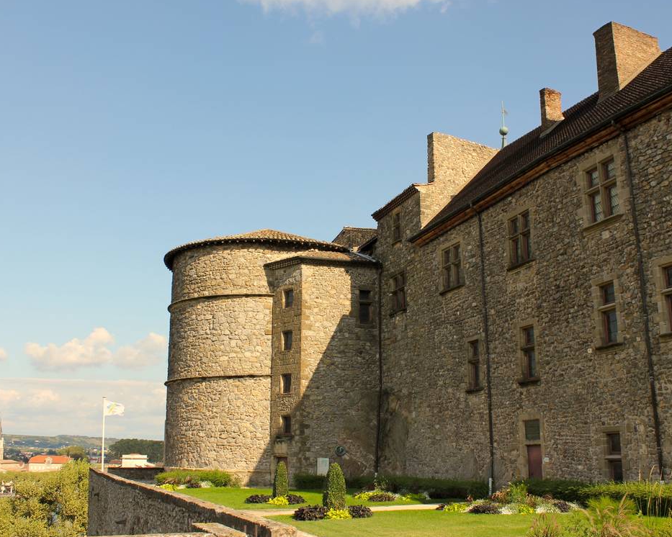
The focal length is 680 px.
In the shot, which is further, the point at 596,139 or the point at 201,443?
the point at 201,443

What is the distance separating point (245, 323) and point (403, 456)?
28.9ft

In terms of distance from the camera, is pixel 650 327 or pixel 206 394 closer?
pixel 650 327

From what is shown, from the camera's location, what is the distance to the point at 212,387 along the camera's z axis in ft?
95.6

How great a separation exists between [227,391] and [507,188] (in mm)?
14669

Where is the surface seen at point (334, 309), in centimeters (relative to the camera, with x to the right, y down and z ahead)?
(-6, 177, 2917)

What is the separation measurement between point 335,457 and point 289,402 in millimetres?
2872

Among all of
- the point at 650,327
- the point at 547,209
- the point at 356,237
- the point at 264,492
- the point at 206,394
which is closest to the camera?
the point at 650,327

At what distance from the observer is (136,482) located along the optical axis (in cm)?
2198

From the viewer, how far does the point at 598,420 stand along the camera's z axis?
1658cm

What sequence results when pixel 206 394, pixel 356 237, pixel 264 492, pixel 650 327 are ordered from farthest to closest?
pixel 356 237
pixel 206 394
pixel 264 492
pixel 650 327

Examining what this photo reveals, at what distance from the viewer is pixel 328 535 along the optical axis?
12.5 metres

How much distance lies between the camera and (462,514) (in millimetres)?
16083

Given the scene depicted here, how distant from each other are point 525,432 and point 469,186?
458 inches

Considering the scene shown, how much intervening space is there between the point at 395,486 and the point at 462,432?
9.55 ft

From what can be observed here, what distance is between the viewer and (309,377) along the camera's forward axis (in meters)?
27.9

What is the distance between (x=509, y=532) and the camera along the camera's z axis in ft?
41.1

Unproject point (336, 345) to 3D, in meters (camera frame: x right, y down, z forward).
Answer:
(0.00, 3.27, 28.74)

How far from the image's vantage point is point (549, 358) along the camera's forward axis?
61.2 ft

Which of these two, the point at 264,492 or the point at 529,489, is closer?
the point at 529,489

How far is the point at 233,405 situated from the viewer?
28611 millimetres

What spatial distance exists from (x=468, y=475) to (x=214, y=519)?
36.3 feet

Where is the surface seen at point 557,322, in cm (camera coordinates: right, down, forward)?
(600, 146, 1851)
